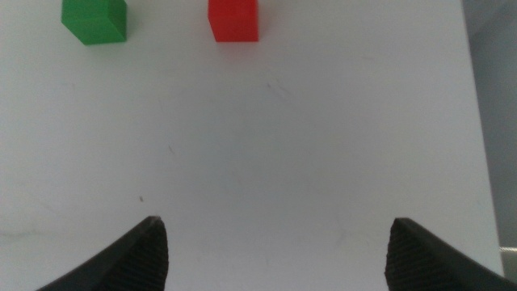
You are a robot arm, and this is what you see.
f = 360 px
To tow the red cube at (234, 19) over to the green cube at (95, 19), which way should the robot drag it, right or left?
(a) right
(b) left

(b) left

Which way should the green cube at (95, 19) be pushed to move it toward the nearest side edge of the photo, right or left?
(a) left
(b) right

(a) left

